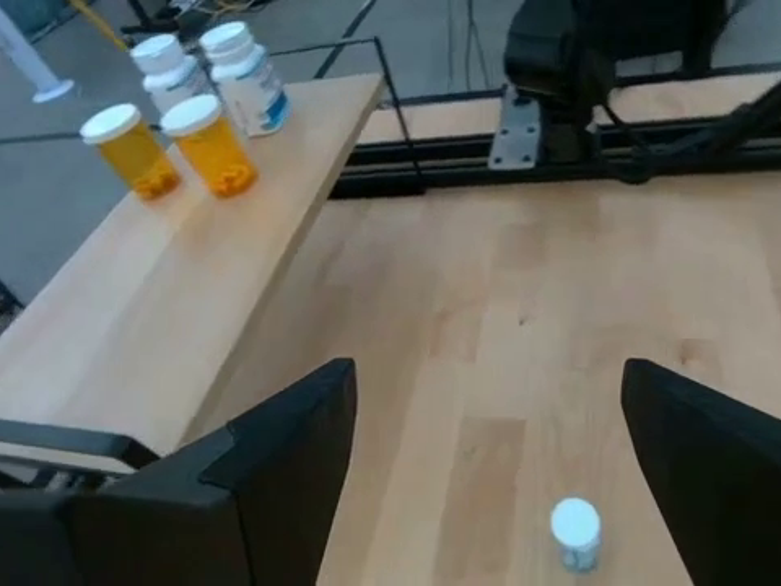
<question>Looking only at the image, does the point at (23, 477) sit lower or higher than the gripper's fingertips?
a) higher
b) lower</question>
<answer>b</answer>
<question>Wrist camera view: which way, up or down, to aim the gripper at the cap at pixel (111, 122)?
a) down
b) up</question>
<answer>b</answer>
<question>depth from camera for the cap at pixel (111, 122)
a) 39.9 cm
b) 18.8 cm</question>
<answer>a</answer>
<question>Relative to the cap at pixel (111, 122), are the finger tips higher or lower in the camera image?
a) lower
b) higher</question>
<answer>a</answer>
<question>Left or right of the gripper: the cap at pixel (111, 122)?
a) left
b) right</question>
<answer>a</answer>
